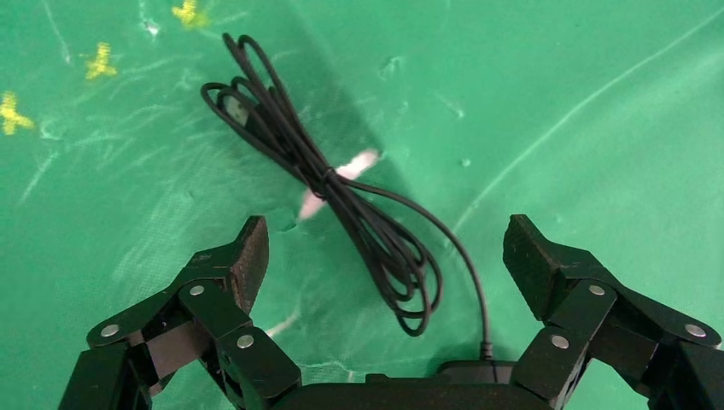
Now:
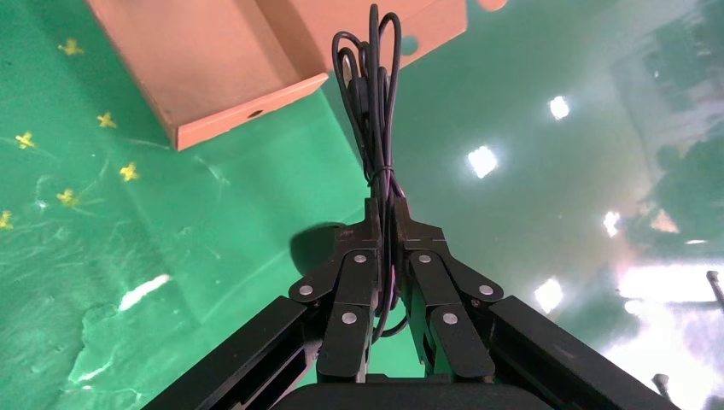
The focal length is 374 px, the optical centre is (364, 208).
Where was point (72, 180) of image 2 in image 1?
out of view
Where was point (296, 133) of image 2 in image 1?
out of view
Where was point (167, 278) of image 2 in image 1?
[374, 156]
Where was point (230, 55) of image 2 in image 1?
out of view
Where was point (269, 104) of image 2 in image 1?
out of view
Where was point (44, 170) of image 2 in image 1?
out of view
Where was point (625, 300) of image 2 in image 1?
out of view
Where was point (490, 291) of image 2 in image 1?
on the gripper
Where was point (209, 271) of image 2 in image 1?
[447, 141]
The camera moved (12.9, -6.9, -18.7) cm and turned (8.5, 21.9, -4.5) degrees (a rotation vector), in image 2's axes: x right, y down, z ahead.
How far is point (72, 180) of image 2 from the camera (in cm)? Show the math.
Same point in image 1: out of view, so can't triangulate
Estimated depth: about 33.7 cm
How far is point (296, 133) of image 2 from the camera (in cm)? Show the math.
Same point in image 1: out of view, so can't triangulate
Estimated depth: about 45.3 cm
